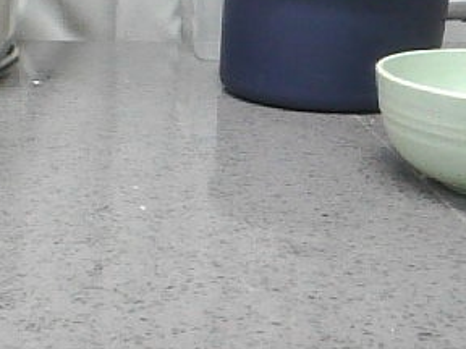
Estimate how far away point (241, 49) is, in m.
0.564
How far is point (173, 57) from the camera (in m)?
0.850
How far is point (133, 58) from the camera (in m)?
0.834
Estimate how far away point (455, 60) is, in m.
0.455
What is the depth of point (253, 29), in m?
0.550
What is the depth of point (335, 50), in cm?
52.7
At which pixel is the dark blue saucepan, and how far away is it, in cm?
(313, 28), 52.5 cm
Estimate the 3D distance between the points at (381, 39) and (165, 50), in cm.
34.0
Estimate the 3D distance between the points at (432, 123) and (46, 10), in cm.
61.1
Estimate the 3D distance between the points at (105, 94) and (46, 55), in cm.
8.5
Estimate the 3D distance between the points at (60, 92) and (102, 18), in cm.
9.3
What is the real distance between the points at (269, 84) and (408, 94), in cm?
19.1
